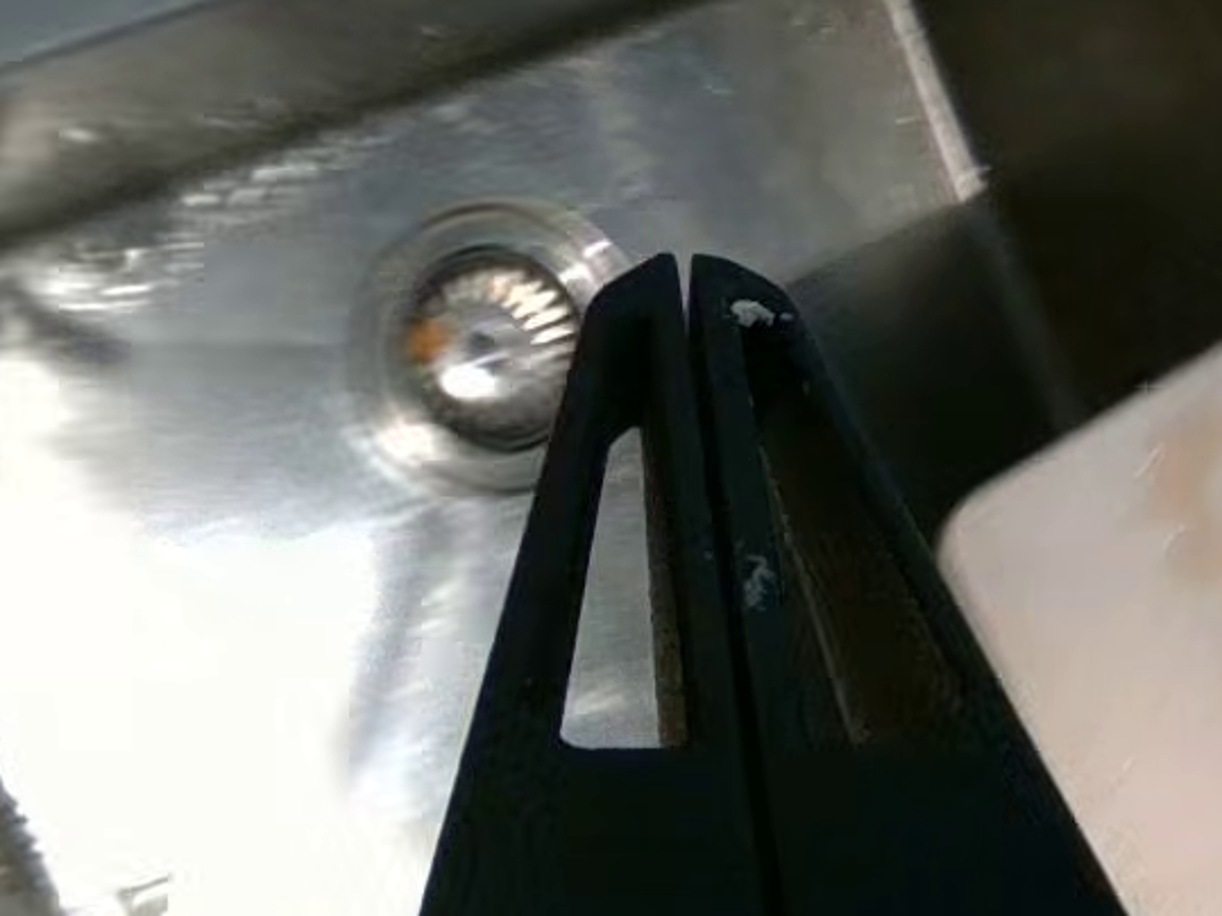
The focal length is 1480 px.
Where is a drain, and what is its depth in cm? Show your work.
Pixel: (481, 291)
Endpoints: (414, 469), (524, 205)
Size in pixels = √((524 − 414)² + (469 − 205)²) = 286 px
Actual size ≈ 11.7 cm
Distance = focal length × actual size / size in pixels = 1480 × 11.7 / 286 = 60.5 cm
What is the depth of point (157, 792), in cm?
57.4
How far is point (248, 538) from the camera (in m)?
0.582
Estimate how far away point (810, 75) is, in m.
0.652
